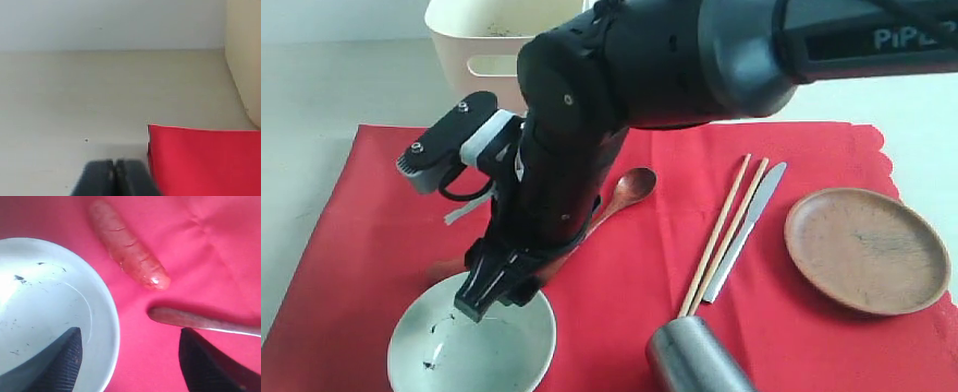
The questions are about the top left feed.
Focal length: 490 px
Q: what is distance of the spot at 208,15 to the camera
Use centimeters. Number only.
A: 68.0
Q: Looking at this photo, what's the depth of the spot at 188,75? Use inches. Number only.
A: 25.1
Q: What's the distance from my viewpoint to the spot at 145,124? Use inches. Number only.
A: 21.0
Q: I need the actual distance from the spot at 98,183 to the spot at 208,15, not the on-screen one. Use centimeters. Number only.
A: 60.2
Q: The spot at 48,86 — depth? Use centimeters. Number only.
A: 60.8
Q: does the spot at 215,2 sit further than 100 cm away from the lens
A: No.
